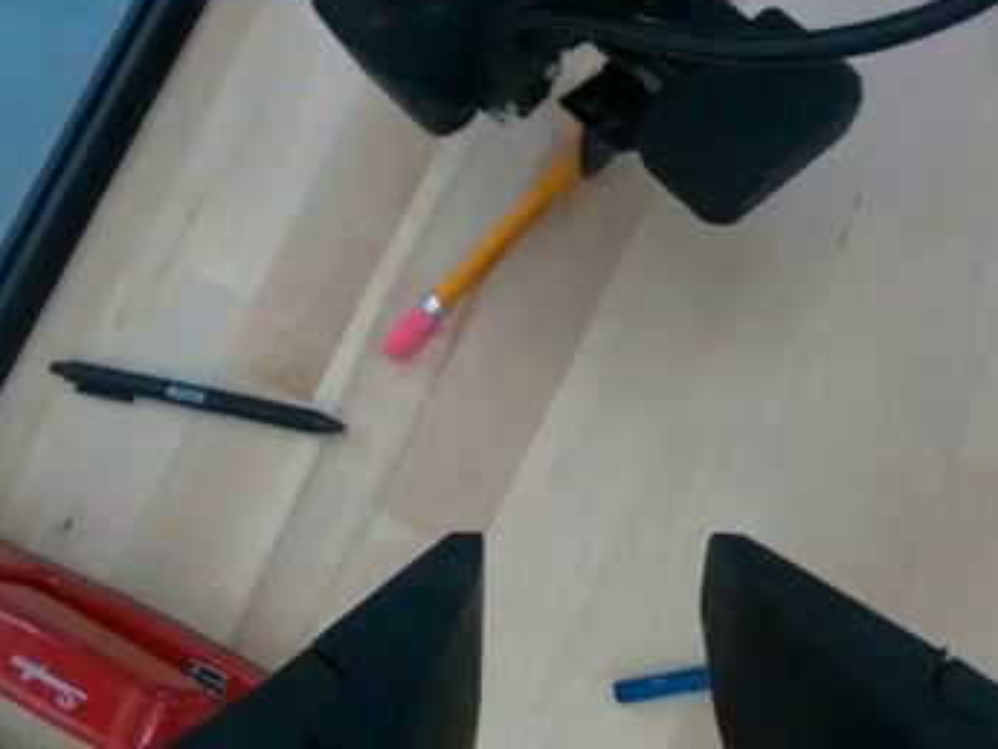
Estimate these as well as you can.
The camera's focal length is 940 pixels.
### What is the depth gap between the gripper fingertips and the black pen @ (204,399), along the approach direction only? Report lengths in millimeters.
about 284 mm

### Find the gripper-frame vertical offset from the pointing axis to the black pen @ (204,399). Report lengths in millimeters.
down 73 mm

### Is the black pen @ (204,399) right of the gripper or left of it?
left

